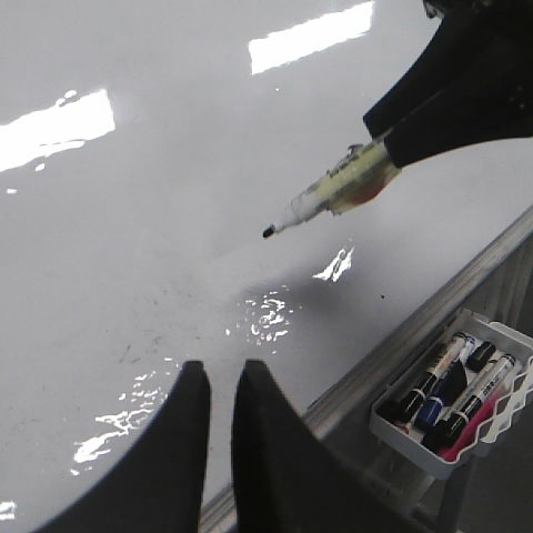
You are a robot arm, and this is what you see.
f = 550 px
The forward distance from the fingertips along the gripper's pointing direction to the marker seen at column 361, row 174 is 180 millimeters.
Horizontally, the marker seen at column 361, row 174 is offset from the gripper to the right.
